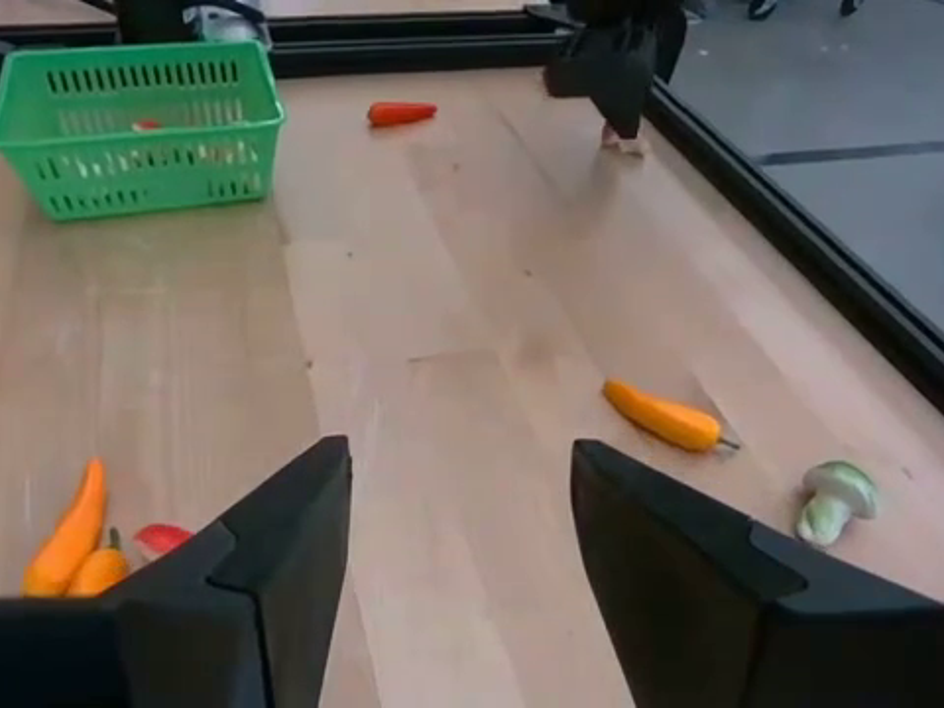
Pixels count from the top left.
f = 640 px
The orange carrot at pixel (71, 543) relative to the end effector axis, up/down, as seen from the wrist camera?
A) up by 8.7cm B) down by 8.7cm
B)
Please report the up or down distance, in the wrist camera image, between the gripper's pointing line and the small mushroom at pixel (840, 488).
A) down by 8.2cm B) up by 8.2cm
A)
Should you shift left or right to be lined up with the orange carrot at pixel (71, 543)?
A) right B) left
B)
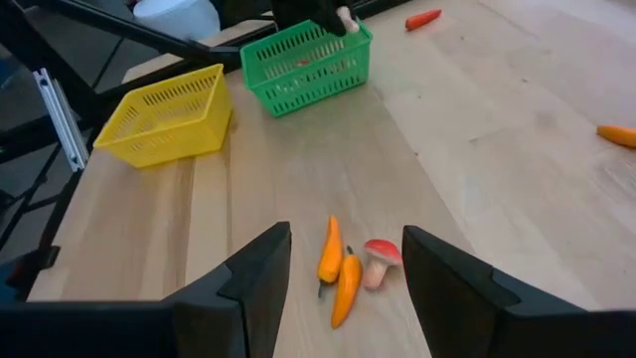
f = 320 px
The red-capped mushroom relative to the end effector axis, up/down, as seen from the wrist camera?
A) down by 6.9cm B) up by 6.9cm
A)
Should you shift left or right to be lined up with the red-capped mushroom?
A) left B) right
B)
